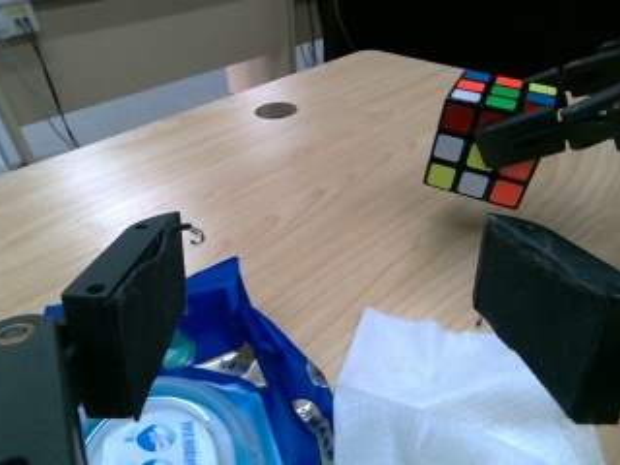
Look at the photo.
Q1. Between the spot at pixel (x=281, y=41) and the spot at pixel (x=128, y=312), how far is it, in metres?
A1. 2.011 metres

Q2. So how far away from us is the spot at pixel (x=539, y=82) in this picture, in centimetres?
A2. 25.8 centimetres

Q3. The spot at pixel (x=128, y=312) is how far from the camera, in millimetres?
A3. 69 millimetres

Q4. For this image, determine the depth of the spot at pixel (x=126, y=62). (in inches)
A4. 58.0 inches

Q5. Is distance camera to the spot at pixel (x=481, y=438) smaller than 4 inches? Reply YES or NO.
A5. NO

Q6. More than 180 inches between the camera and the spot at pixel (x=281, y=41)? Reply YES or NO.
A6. NO

